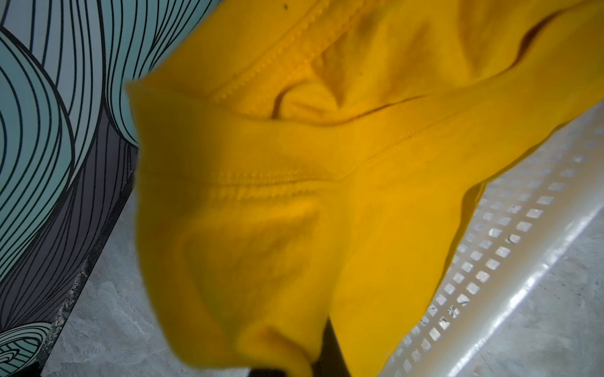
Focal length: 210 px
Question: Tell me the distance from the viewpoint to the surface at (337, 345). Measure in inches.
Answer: 2.7

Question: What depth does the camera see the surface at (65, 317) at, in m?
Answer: 0.359

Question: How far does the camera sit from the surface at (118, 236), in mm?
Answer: 330

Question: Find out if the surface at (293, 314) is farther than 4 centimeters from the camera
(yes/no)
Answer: yes

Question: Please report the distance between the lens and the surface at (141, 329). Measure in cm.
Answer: 31.9

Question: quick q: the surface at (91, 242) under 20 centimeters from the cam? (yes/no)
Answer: no

